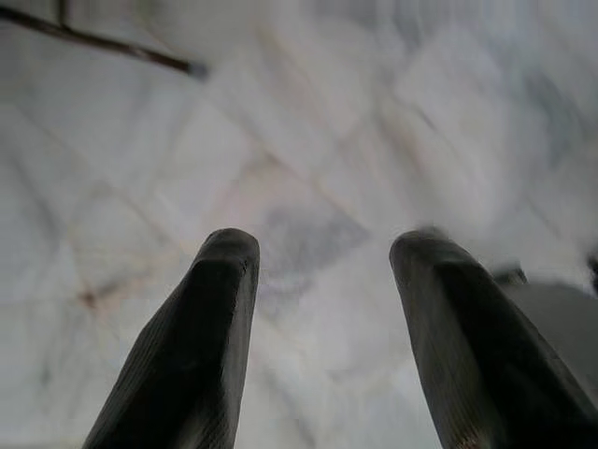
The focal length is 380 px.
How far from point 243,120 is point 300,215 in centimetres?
22.0

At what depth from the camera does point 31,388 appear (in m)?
0.862

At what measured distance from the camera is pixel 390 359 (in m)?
0.623

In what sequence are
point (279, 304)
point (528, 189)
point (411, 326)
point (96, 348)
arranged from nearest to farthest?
point (411, 326), point (528, 189), point (279, 304), point (96, 348)

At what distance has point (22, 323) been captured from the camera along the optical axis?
2.800ft

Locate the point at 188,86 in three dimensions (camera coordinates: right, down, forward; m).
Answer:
(-0.236, -0.284, 0.780)

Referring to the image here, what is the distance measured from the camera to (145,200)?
784mm

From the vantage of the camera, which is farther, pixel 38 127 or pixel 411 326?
pixel 38 127

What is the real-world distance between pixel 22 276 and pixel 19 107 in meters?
0.380

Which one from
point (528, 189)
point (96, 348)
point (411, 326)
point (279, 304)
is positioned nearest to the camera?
point (411, 326)

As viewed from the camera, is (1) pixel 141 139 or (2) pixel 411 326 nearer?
(2) pixel 411 326

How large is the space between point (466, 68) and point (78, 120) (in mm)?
775

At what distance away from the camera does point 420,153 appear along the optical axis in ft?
1.973

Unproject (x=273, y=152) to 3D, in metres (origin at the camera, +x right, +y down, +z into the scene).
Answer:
(-0.051, -0.126, 0.668)

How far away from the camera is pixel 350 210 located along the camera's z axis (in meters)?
0.629

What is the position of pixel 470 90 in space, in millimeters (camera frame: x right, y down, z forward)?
(262, -207, 582)

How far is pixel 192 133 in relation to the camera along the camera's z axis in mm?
763

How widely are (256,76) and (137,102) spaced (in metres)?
0.273

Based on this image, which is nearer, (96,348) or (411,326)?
(411,326)

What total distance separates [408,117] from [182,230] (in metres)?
0.474

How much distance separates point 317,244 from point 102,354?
0.552 metres

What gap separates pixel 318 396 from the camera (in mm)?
665

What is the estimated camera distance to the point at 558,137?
1.826 feet
